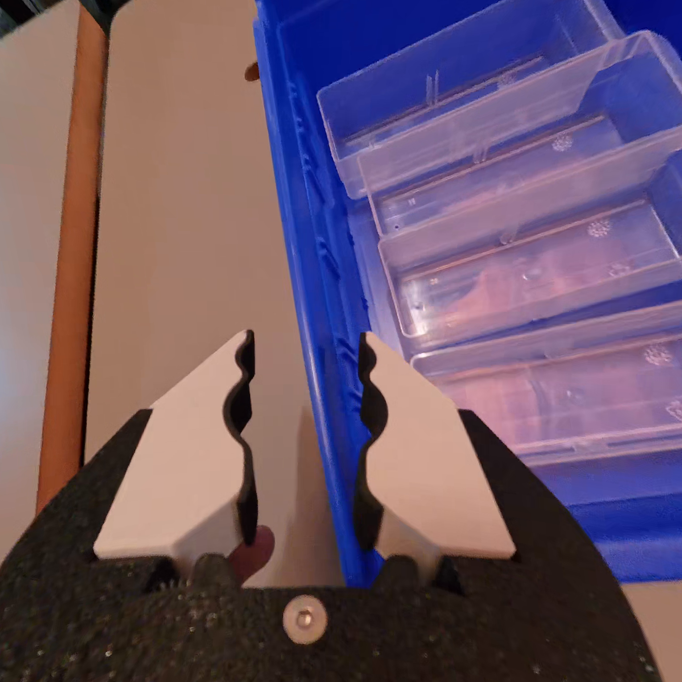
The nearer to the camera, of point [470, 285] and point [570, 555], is point [570, 555].
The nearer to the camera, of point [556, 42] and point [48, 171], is point [556, 42].
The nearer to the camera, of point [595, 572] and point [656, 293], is point [595, 572].
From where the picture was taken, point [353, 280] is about 22cm away.
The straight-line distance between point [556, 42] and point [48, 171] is 39cm.
